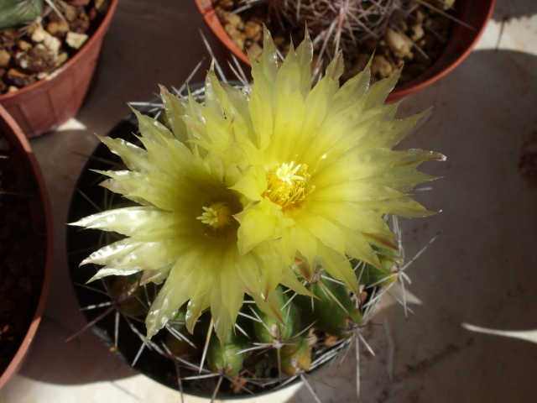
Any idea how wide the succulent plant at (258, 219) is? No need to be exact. 9 cm.
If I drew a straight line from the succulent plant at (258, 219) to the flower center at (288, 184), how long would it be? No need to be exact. 2 cm.
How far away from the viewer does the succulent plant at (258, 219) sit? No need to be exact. 21 cm.
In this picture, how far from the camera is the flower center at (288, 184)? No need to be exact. 22 cm.
